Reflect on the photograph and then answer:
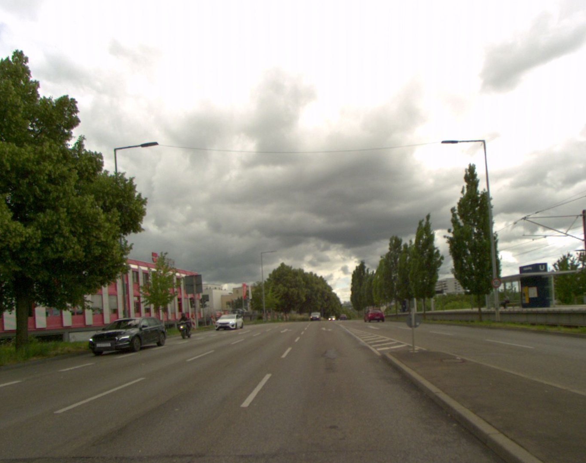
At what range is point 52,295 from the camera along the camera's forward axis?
1745cm

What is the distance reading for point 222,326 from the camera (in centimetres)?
3349

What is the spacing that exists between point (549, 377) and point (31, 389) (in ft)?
37.8

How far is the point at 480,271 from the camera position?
24570 millimetres

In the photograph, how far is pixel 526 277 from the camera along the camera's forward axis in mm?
31268

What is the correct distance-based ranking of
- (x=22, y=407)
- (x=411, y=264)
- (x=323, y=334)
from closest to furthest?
1. (x=22, y=407)
2. (x=323, y=334)
3. (x=411, y=264)

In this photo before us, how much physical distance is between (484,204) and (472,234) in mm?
2132

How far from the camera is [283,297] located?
74194mm

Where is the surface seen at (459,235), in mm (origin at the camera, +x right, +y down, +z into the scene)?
(10951, 277, 25253)

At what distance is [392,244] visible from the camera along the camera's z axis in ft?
159

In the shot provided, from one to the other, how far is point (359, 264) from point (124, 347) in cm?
6260

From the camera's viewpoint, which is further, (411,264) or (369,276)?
(369,276)

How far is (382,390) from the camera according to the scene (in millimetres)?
7066

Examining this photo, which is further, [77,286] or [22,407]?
[77,286]

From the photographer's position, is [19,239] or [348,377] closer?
[348,377]

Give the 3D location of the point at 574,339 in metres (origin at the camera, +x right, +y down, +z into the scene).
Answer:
(10.89, 4.07, 13.88)

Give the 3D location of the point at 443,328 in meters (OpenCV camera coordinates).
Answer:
(9.74, 6.10, 23.77)

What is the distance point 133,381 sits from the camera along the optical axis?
924 centimetres

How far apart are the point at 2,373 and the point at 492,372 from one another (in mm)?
14459

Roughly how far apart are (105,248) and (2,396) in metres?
9.44

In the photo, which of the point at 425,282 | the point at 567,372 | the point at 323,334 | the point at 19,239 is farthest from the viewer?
the point at 425,282

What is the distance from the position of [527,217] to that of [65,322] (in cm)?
3748

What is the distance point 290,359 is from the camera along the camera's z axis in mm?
11998
